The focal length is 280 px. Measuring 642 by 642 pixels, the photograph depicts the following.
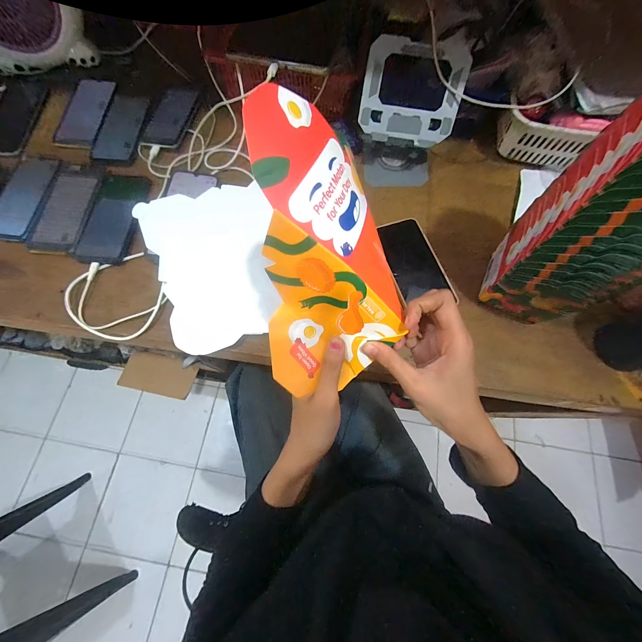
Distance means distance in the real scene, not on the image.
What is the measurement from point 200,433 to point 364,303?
41.98 inches

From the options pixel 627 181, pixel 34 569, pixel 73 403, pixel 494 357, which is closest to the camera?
pixel 627 181

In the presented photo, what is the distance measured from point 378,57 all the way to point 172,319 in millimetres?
482

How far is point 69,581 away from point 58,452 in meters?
0.419

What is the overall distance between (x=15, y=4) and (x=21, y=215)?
36.4 centimetres

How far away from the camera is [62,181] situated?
45.7cm

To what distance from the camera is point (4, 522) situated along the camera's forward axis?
72.9 centimetres

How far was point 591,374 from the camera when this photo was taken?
0.384 metres

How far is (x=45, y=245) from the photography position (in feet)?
1.424

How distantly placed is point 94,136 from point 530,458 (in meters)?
1.557

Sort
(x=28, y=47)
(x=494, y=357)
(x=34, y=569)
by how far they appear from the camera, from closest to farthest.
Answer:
(x=494, y=357), (x=28, y=47), (x=34, y=569)

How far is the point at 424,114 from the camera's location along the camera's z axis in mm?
433

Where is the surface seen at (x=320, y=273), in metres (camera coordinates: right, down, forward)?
(0.000, -0.036, 0.210)

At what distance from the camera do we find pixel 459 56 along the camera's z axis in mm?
394

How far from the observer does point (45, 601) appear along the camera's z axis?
0.872m

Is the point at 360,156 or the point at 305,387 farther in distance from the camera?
the point at 360,156

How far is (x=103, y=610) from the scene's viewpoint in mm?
873

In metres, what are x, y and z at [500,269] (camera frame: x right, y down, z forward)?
(0.238, -0.069, 0.369)

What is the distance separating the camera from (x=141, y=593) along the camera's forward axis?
886 millimetres

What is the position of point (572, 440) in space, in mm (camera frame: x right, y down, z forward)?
(909, 431, 1005)

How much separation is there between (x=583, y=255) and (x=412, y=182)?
0.304 meters

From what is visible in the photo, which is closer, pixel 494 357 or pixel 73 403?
pixel 494 357

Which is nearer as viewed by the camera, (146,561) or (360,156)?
(360,156)
